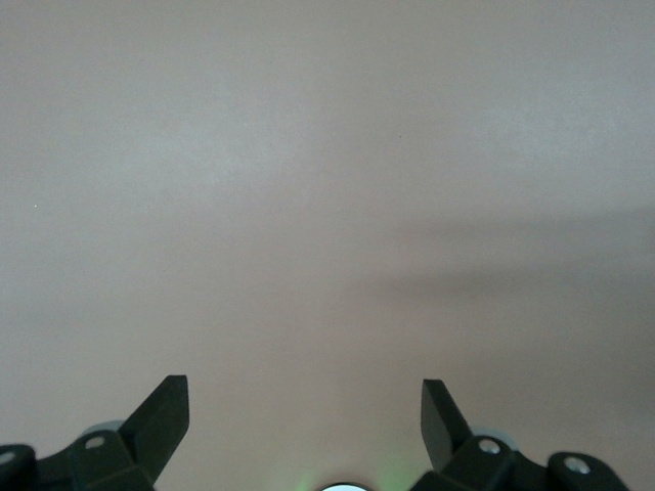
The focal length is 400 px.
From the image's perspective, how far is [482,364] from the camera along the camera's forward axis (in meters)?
0.672

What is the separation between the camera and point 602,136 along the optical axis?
609 millimetres

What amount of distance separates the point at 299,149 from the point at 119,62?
0.305 metres

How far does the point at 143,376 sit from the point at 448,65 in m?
0.716

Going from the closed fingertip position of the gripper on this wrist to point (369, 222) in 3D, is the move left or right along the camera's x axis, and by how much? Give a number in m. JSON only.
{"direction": "right", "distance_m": 0.073}

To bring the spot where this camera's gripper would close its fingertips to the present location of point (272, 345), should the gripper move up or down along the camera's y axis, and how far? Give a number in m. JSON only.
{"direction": "down", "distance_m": 0.100}

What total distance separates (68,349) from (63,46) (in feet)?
1.612

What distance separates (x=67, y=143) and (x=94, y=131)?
0.163 feet

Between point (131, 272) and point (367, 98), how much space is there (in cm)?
47.5

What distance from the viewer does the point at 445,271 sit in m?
0.648

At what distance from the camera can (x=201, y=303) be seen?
663 mm

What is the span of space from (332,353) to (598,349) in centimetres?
45.0

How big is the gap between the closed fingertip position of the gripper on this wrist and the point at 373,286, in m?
0.497

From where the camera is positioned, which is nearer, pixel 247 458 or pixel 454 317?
pixel 454 317

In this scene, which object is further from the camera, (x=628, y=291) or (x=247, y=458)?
(x=247, y=458)

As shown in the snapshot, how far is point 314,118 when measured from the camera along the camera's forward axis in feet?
2.007

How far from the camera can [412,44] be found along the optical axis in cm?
59.2

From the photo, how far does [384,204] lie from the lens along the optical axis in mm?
632

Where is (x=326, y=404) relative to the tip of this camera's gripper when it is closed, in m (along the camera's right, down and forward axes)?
(0.004, 0.208, 0.526)

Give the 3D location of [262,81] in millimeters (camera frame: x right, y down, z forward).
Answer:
(-104, -258, 603)

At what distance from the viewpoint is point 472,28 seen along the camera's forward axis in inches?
23.08

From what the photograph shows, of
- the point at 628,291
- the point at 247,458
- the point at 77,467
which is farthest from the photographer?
the point at 247,458

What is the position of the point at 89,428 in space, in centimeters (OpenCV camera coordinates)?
(-41.5, 30.7, 67.6)

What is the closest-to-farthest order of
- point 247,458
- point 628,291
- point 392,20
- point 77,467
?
1. point 77,467
2. point 392,20
3. point 628,291
4. point 247,458

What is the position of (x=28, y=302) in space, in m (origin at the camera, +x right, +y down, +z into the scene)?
(-0.514, 0.089, 0.667)

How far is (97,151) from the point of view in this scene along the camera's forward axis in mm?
625
